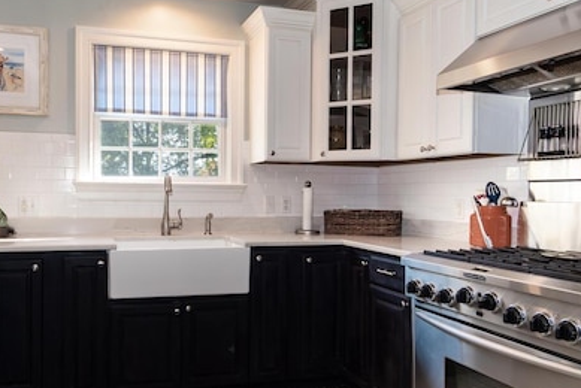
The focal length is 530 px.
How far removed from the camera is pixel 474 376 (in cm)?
225

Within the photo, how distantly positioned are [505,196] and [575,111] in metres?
0.56

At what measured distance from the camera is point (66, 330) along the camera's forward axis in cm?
270

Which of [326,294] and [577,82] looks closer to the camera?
[577,82]

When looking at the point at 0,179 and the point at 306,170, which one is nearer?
the point at 0,179

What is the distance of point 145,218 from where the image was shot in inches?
140

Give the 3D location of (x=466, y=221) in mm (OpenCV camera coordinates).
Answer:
(1027, 166, 3305)

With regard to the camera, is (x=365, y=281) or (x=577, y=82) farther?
(x=365, y=281)

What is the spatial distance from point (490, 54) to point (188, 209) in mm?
2101

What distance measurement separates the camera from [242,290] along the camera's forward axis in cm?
305

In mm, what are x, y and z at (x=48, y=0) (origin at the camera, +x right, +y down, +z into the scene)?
(-1590, -1273, 3347)

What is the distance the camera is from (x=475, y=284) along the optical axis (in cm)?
220

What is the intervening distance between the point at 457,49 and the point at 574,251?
3.75 ft

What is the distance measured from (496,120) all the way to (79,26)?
2.60m

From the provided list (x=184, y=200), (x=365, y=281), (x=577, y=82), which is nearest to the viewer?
(x=577, y=82)

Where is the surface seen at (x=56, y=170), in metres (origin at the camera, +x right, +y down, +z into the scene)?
(-1.55, -0.15, 3.35)

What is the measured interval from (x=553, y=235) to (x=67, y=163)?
2.82m

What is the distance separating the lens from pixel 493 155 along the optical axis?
3045mm

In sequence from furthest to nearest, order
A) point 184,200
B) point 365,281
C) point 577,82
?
point 184,200 → point 365,281 → point 577,82

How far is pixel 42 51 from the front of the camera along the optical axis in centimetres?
331

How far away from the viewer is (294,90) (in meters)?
3.63

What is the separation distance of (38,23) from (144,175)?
1209mm

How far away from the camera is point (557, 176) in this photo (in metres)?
2.72
